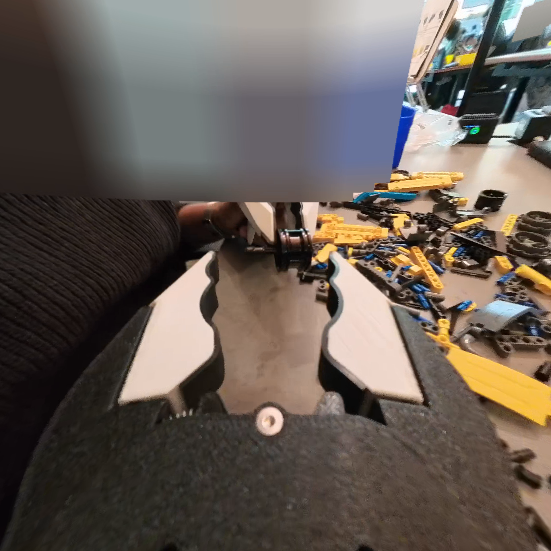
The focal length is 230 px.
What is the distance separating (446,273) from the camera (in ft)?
0.813

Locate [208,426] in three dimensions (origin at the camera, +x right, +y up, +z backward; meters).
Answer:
(-0.015, -0.033, -0.051)

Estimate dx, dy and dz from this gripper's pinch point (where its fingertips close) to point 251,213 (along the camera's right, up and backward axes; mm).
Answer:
(-18, 32, -20)

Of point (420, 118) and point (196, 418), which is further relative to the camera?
point (420, 118)

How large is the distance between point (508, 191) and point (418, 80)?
902 mm

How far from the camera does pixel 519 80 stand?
2.179m

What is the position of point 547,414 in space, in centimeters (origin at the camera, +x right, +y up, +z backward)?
(16.2, -8.3, -13.8)

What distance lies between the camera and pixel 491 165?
44.0 cm

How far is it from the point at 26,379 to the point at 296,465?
0.150m

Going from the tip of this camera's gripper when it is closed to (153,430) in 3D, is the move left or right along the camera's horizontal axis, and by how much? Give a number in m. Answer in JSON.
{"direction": "left", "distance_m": 0.027}

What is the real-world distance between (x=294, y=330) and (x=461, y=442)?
0.168 meters

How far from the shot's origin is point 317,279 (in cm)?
26.6

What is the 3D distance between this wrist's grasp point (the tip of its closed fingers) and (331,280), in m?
0.054

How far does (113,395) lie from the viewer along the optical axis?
0.061 m

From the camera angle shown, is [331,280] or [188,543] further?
[331,280]

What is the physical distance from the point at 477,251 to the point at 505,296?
2.44 inches

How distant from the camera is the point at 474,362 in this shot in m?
0.159

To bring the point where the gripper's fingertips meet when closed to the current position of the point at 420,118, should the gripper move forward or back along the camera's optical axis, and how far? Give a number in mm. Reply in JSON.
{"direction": "forward", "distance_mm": 382}

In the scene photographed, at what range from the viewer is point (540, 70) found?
1.753m

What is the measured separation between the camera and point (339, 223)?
34.3 cm

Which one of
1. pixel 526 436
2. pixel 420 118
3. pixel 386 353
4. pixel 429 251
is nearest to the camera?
pixel 386 353

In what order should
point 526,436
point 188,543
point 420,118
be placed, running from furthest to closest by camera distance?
1. point 420,118
2. point 526,436
3. point 188,543

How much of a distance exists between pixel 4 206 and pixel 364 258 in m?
0.296

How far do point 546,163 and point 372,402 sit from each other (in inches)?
24.01

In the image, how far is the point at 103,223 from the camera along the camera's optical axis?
0.564ft

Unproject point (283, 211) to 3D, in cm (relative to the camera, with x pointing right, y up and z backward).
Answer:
(0.9, 7.0, -25.5)

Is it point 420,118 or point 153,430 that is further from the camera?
point 420,118
